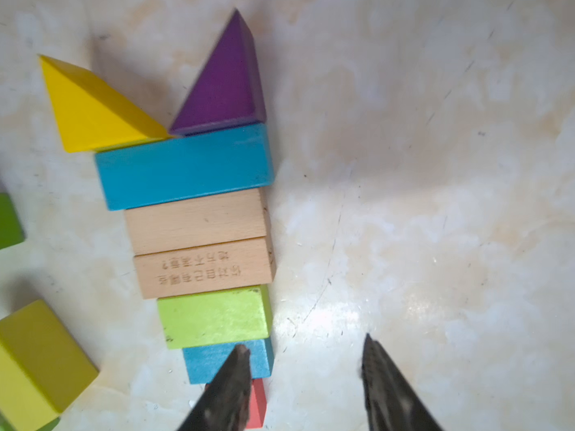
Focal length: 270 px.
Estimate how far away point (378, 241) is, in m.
0.156
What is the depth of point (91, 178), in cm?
16.0
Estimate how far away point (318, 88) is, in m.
0.144
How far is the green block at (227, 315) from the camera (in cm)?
15.6
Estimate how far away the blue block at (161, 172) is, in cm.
14.4
